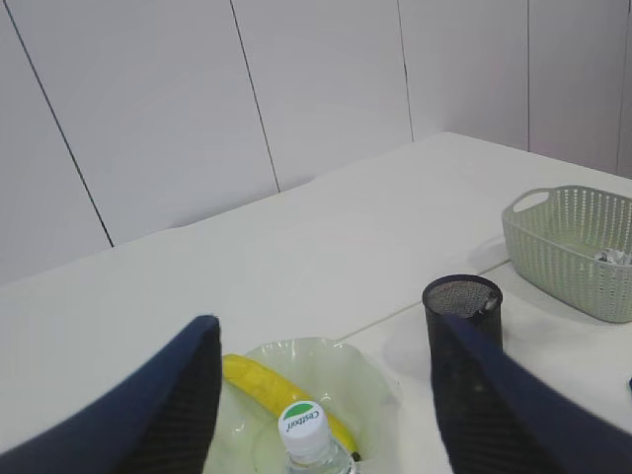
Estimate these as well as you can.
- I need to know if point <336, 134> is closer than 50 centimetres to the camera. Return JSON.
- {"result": false}
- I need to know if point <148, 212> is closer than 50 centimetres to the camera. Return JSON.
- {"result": false}
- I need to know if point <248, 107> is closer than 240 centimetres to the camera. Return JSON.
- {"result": true}
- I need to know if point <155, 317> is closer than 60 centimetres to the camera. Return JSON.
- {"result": false}
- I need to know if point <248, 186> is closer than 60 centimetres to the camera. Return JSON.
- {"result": false}
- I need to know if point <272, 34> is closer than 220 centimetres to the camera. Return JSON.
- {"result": true}
